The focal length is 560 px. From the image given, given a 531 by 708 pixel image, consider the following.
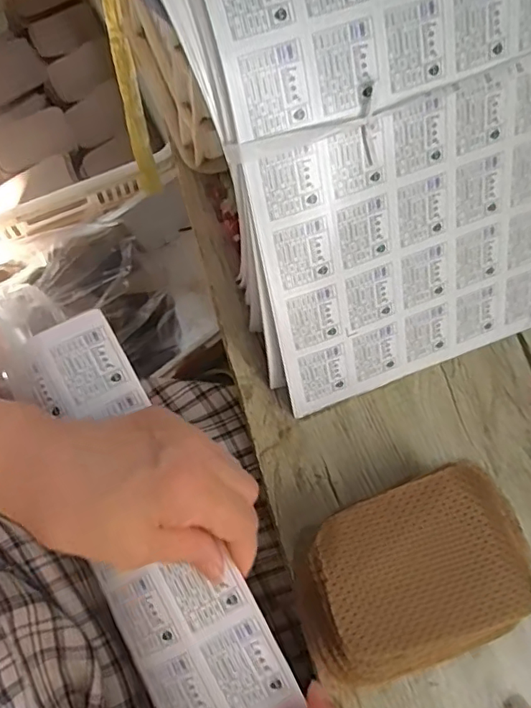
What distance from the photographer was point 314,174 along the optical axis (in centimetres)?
32.0

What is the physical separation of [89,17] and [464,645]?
3.866 feet

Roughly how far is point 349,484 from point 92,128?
2.747 ft

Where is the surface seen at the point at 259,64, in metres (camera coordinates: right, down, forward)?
(-0.004, -0.141, 0.285)

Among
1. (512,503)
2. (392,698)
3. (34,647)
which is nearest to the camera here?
(34,647)

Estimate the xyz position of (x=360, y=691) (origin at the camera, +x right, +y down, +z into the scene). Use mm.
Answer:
(59, 217, 352)

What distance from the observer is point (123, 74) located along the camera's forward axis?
561 millimetres

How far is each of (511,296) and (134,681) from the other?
0.36 metres

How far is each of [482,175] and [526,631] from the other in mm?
300

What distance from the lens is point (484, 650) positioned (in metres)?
0.37

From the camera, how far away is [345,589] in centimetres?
33.1

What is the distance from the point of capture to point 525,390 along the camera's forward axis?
1.406ft

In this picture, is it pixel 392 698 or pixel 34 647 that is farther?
pixel 392 698

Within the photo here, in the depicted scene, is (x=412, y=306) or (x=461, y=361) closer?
(x=412, y=306)

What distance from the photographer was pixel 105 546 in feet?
0.77

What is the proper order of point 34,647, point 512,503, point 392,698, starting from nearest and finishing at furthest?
1. point 34,647
2. point 392,698
3. point 512,503

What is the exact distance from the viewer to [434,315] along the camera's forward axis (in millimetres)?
404

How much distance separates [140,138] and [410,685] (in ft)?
1.92

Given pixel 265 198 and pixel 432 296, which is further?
pixel 432 296

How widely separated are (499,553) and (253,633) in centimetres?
16.6

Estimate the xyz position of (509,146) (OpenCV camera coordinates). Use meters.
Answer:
(0.148, -0.125, 0.361)

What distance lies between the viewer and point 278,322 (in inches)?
14.31

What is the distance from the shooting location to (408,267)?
1.232ft
